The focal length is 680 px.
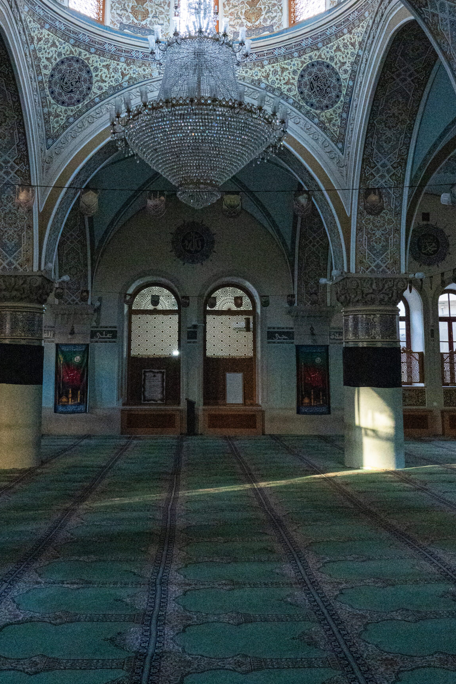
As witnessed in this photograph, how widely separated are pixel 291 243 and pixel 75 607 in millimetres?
10519

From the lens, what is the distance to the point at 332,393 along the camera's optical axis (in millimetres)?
13743

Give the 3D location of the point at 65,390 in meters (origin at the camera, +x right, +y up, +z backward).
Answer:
(-3.13, -0.91, -13.14)

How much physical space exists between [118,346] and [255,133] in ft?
25.9

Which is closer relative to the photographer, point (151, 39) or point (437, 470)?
point (151, 39)

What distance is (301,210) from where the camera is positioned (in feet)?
29.1

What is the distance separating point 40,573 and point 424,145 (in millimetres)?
6853

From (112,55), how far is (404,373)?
811cm

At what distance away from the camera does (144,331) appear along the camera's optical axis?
13865mm

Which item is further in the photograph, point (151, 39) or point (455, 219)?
point (455, 219)

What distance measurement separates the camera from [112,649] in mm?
3042

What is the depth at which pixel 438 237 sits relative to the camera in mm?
13270

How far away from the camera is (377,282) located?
28.7 feet

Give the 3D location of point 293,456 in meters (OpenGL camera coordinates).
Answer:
(0.94, -1.63, -10.06)

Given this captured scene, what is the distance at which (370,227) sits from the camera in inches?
347

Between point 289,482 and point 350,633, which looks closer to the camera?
point 350,633

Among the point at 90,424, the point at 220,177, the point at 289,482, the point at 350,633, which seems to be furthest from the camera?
the point at 90,424

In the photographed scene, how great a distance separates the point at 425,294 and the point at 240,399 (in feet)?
13.7

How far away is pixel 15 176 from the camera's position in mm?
8383

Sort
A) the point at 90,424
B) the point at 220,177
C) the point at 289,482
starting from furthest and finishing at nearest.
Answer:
1. the point at 90,424
2. the point at 289,482
3. the point at 220,177

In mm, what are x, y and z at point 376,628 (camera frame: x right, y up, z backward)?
(693, -1331, -3353)

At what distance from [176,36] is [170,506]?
4407 millimetres

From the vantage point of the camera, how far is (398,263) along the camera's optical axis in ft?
29.1
